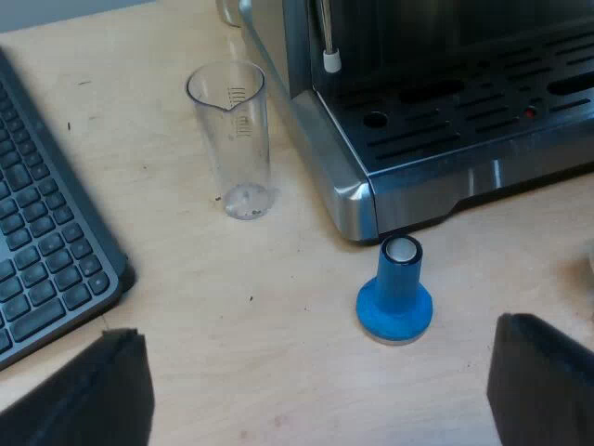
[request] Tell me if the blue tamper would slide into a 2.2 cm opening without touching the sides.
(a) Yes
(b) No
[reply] (b)
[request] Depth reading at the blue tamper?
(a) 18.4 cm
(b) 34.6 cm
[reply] (b)
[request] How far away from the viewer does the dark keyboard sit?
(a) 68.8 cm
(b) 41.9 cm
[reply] (b)
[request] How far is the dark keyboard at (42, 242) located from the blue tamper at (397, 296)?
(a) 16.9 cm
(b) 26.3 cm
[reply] (b)
